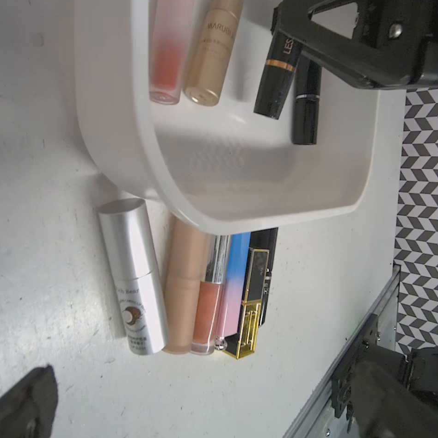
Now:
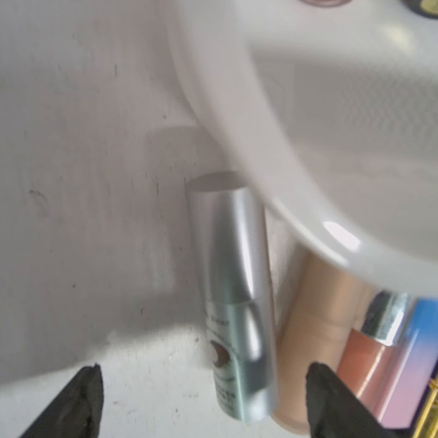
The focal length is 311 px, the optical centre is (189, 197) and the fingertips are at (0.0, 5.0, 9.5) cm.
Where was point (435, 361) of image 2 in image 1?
[242, 288]
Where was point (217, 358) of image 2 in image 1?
[131, 318]
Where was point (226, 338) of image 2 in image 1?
[137, 300]
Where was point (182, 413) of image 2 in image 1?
[105, 377]
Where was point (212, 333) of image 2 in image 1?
[126, 302]
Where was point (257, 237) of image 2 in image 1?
[146, 236]
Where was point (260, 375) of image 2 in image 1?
[158, 321]
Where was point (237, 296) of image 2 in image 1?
[140, 273]
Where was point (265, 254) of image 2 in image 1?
[152, 245]
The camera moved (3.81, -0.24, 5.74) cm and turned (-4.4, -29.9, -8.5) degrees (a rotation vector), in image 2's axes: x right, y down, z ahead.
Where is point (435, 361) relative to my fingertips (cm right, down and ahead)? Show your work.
Match in image 1: (242, 288)
Lens distortion: small
Without the rotation = (242, 288) rotated by (4.4, 29.9, 8.5) degrees = (423, 304)
Shift in y = 304 - 361 = -57 px
Pixels from centre = 304 - 197 = 107 px
Depth = (focal length * move down - pixels from centre * move ahead) / shift = (311 * (-0.24) - 107 * 5.74) / (-57) = (-74.64 - 614.18) / (-57) = -688.82 / (-57) = 12.1 cm
Right of the camera ~ 9.6 cm
Down from the camera ~ 5.9 cm
From the fingertips = (right, down, depth) - fingertips = (9.6, 5.9, 12.1) - (0.0, 5.0, 9.5) = (9.6, 0.9, 2.6) cm
Between the fingers? no
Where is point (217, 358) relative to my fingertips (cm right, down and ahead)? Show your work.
Match in image 1: (131, 318)
Lens distortion: small
Without the rotation = (131, 318) rotated by (4.4, 29.9, 8.5) degrees = (281, 296)
Shift in x = 281 - 217 = 64 px
Pixels from centre = 281 - 189 = 92 px
Depth = (focal length * move right - pixels from centre * move ahead) / shift = (311 * 3.81 - 92 * 5.74) / 64 = (1184.91 - 528.08) / 64 = 656.83 / 64 = 10.3 cm
Right of the camera ~ 0.9 cm
Down from the camera ~ 4.9 cm
From the fingertips = (right, down, depth) - fingertips = (0.9, 4.9, 10.3) - (0.0, 5.0, 9.5) = (0.9, -0.1, 0.8) cm
Between the fingers? maybe
